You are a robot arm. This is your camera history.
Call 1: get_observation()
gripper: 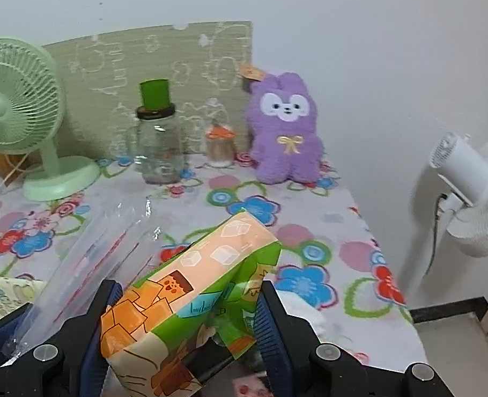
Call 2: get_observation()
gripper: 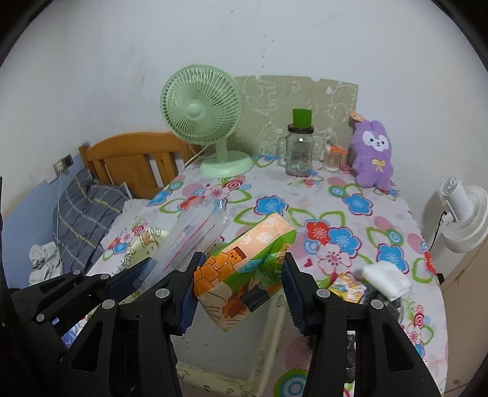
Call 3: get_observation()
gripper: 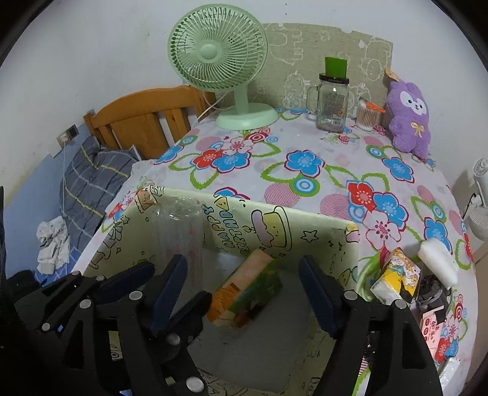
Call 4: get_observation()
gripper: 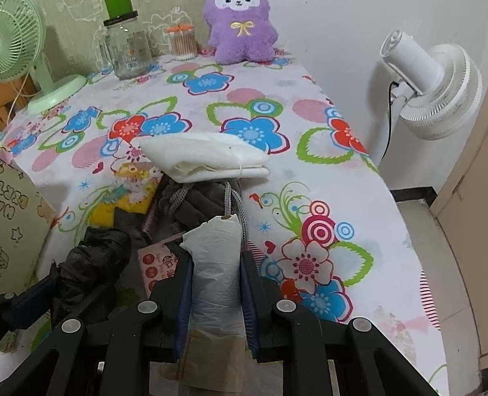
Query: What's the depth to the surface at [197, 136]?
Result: about 20.4 centimetres
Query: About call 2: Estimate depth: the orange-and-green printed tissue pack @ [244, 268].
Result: about 9.3 centimetres
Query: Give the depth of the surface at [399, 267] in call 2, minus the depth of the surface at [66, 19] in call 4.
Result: -14.6 centimetres
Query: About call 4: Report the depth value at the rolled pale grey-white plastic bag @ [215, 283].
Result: about 10.4 centimetres
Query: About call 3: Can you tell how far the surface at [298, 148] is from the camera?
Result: about 36.2 centimetres
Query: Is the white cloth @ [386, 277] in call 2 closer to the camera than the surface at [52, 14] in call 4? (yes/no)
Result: yes
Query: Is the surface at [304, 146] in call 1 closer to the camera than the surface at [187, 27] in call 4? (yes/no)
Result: no
